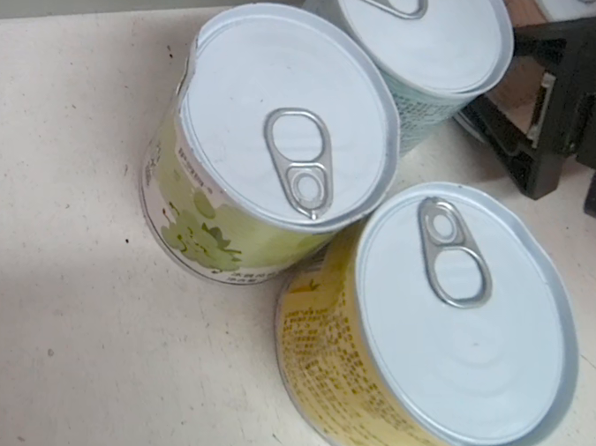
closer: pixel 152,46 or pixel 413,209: pixel 413,209
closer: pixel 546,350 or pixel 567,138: pixel 546,350
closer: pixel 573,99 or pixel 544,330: pixel 544,330
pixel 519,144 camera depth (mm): 274
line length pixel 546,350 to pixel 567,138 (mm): 93
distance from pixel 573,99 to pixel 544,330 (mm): 94
